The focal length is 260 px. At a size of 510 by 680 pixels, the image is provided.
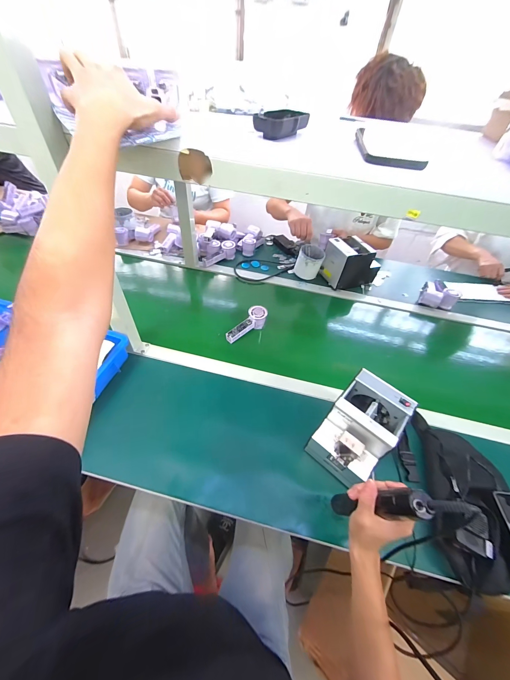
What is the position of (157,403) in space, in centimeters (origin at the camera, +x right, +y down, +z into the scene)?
(-26.3, 17.2, 70.9)

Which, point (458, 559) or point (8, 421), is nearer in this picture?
point (8, 421)

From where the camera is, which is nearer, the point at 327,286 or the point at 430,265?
the point at 327,286

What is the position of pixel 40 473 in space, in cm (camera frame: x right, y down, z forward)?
(-13.7, 8.5, 16.8)

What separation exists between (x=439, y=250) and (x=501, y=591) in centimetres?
143.7

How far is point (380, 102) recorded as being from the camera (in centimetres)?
76.8

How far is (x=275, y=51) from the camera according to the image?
1.680 m

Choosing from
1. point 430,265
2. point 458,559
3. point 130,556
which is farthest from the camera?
point 430,265

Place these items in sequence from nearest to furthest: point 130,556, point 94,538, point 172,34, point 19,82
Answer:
point 19,82 < point 130,556 < point 94,538 < point 172,34

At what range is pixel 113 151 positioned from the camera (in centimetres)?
29.6

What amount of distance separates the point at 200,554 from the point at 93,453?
0.467m

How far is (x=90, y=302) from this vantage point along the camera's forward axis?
0.807 ft

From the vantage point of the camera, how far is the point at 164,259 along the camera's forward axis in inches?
43.98

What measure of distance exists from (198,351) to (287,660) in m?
0.981

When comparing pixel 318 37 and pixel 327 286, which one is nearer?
pixel 327 286

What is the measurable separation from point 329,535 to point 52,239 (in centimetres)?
63.7

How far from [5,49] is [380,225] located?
1.240 m

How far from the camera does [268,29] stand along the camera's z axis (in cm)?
160.5

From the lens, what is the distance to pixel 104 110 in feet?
0.945

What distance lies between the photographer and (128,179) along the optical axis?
1.379 metres

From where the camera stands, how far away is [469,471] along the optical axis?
0.535 m

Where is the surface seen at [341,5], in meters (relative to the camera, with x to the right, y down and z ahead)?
(0.498, -1.925, 1.509)

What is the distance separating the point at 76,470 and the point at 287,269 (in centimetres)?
101.4
